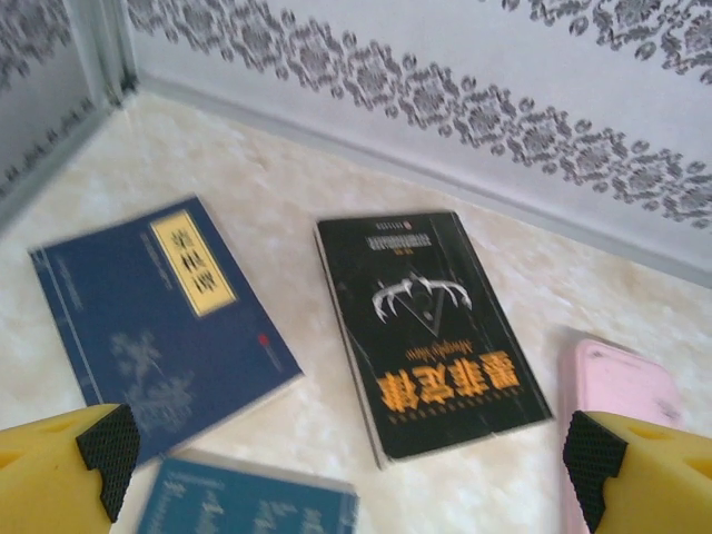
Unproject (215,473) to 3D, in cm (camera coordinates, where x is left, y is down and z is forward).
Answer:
(8.3, 12.6, 27.1)

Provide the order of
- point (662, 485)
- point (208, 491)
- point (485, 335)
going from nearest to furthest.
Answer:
point (662, 485)
point (208, 491)
point (485, 335)

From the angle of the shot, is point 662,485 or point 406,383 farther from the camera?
point 406,383

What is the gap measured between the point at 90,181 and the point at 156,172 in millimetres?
54

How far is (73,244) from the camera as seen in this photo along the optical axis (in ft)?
1.094

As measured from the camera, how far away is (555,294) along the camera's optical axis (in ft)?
1.398

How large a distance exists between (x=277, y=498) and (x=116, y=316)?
0.168 m

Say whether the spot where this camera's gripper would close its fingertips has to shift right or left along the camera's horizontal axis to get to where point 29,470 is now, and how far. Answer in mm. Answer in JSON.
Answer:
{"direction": "left", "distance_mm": 48}

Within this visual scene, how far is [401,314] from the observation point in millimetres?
358

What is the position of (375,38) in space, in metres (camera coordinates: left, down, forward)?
(-0.024, -0.210, 0.393)

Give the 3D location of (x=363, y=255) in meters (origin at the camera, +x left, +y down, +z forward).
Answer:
(-0.013, -0.014, 0.384)

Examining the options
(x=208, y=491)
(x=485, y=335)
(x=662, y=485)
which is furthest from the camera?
(x=485, y=335)

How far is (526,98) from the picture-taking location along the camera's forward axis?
0.403m

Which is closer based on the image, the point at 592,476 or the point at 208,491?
the point at 592,476

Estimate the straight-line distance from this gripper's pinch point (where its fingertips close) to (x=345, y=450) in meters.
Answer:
0.229

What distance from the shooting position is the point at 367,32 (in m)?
0.391

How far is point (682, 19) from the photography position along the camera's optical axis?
32.7cm

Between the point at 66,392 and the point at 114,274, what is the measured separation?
0.290 ft

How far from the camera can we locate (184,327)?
315mm

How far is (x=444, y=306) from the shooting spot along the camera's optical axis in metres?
0.373

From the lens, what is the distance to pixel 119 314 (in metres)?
0.312

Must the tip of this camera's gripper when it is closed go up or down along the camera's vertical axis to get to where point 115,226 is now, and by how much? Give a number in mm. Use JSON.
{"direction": "up", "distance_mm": 70}

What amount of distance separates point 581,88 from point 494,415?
0.292 m

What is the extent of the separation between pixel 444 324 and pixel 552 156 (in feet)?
0.725

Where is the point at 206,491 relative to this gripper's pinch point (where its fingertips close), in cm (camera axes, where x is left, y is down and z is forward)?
(8.7, 10.0, 17.0)

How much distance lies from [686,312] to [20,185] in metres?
0.651
